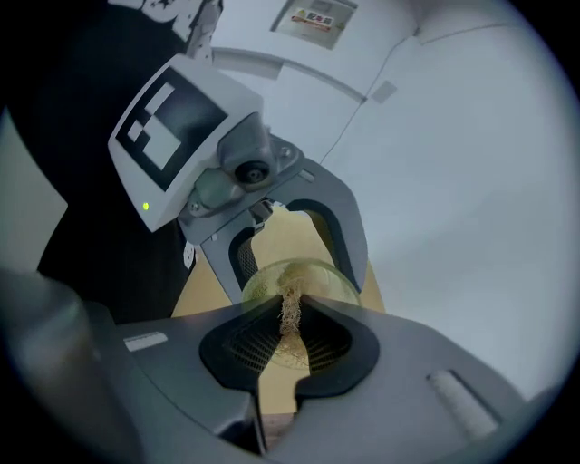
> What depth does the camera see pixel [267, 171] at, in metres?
Its depth is about 0.081 m.
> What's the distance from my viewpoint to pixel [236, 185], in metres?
The camera is 0.084 m from pixel [236, 185].
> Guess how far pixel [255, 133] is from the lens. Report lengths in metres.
I'd estimate 0.065 m.
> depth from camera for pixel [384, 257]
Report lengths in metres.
The camera is 0.487 m from pixel [384, 257].
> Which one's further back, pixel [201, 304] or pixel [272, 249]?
Looks like pixel [272, 249].
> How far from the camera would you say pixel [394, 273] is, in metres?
0.420 m from the camera.
